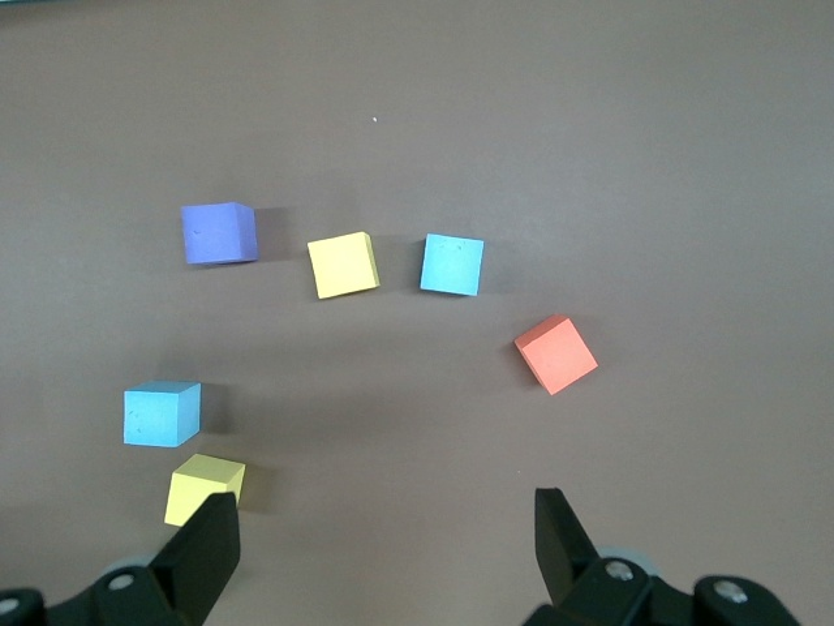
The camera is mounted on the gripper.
<question>As pictured, is the yellow block near (343, 260) to the left or the right of the gripper fingers?</question>
<answer>left</answer>
<question>Are the fingertips left or right of the purple block near (218, 231) from this viewpoint?</question>
<answer>right</answer>
<question>moving the gripper 60 cm forward: do the fingertips end up short of the purple block near (218, 231)? (yes/no)</question>
<answer>no</answer>
<question>Does a forward move of 20 cm leave the gripper's fingertips short of the yellow block near (343, 260)? (yes/no)</question>
<answer>yes</answer>
<question>To move toward the yellow block near (343, 260), should the gripper go up or down in the image?</question>
<answer>up</answer>
